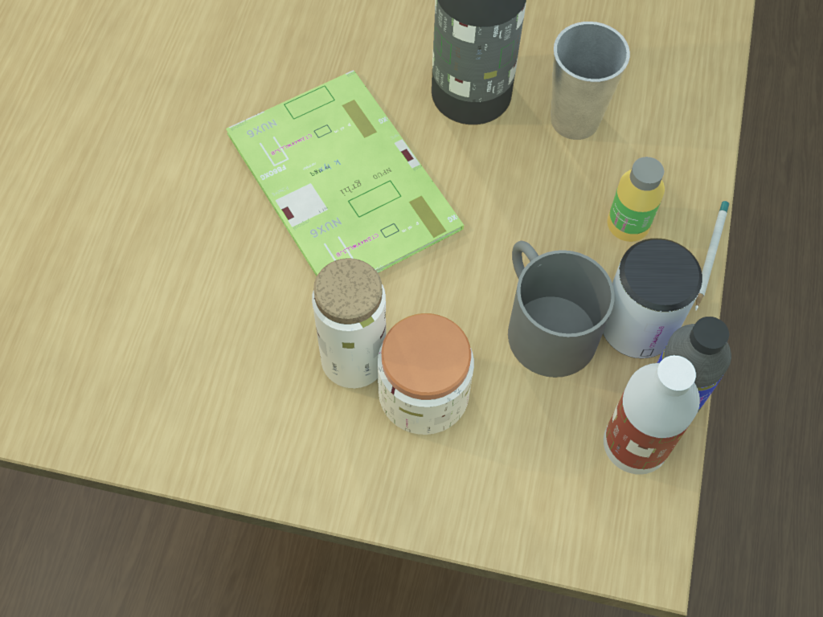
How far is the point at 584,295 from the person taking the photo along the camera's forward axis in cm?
105.5

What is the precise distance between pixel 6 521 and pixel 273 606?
1.573 feet

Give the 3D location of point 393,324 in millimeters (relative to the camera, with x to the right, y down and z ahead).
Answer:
(-18, 15, 1073)

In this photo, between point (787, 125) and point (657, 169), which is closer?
point (657, 169)

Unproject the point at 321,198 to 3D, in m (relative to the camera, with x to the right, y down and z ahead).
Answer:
(-0.091, -0.113, 1.125)

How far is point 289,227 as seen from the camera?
1109 millimetres

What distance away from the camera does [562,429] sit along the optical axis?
3.367 feet

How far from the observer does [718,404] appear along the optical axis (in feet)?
6.489

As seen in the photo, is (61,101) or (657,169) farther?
(61,101)

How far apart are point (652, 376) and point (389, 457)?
258mm

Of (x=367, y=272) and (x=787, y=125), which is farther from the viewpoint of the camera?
(x=787, y=125)

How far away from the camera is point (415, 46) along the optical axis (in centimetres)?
122.6

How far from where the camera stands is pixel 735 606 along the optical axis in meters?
1.819

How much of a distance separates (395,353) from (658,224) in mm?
342

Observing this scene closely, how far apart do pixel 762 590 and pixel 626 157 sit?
0.982 m

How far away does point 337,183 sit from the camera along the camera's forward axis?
1.133 m

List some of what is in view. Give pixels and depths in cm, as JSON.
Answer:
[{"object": "pen", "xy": [712, 250], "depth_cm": 110.5}, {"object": "can", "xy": [652, 296], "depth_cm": 96.6}]

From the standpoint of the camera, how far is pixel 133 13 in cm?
124.2
